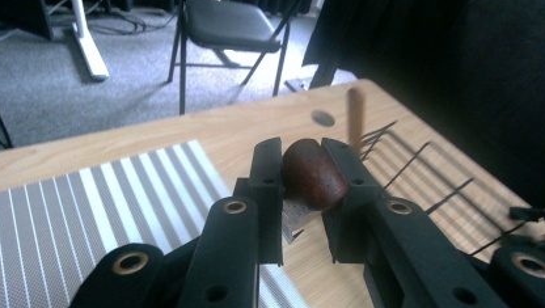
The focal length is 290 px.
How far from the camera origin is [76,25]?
1.457 metres

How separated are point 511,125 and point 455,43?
0.423m

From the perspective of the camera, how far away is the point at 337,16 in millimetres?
1444

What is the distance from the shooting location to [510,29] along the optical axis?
1.102 meters

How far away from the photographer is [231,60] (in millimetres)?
1777

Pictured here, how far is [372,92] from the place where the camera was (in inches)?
26.87

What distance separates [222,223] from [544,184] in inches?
59.76

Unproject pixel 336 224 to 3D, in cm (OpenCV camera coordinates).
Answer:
(1.8, 2.0, 8.2)

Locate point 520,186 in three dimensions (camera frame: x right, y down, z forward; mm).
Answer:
(1041, 137, 1178)

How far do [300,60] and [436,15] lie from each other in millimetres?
924

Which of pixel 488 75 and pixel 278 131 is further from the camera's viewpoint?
pixel 488 75

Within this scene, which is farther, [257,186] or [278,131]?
[278,131]

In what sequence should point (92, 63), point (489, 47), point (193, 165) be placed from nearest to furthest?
point (193, 165) < point (489, 47) < point (92, 63)

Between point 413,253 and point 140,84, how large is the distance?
1.576 meters

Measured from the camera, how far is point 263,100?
540 mm

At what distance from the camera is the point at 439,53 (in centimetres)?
132.1

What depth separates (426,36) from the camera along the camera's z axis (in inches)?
53.19

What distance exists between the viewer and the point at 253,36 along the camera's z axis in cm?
112.1

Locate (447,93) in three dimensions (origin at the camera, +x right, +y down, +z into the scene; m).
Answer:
(0.826, -0.285, 1.330)

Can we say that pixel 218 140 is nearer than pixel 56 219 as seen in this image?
No

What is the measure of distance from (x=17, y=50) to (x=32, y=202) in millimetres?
1554

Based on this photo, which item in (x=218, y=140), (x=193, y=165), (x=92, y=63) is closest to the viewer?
(x=193, y=165)

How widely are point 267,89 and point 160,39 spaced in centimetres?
75.1
